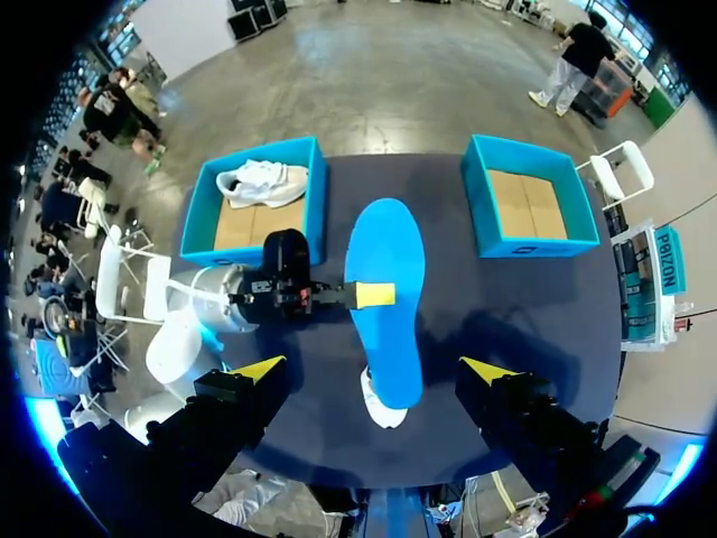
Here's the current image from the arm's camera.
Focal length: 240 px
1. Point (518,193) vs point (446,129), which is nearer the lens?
Point (518,193)
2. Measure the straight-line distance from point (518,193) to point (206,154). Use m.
~2.533 m
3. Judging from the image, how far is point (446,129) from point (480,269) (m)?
~1.572 m
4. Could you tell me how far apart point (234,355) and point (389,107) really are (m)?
~2.057 m
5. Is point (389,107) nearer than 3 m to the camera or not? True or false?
True
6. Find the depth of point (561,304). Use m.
~0.539 m
